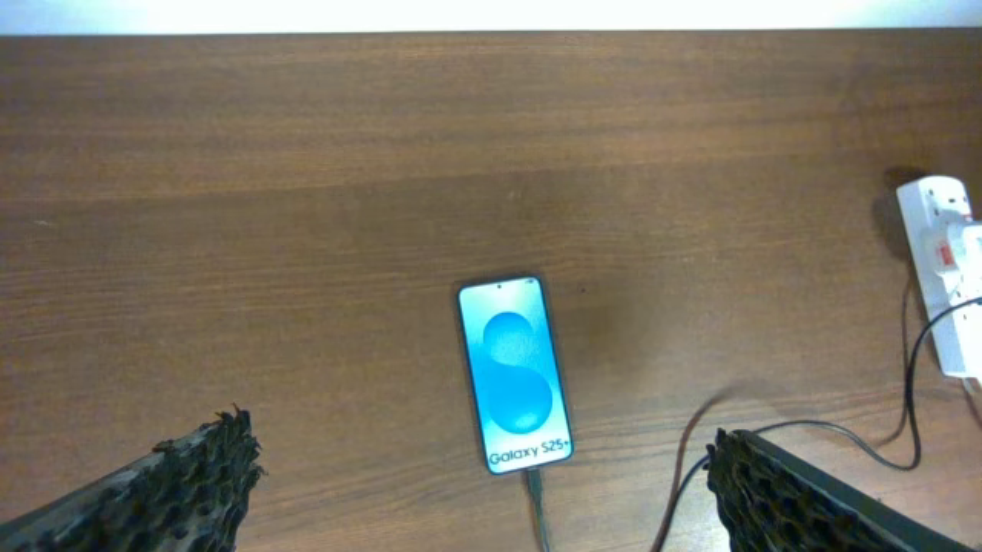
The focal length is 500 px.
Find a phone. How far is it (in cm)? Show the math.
Pixel: (519, 400)
Edges: (495, 281), (532, 465)
Size in pixels = √((532 − 495)² + (465 − 281)²) = 188 px
Real size ≈ 15.7 cm
Depth = focal length × real size / size in pixels = 500 × 15.7 / 188 = 41.8 cm
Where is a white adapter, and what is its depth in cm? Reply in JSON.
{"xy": [942, 229], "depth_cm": 49.2}
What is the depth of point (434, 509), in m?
0.401
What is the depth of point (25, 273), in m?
0.382
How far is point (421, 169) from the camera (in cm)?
45.2
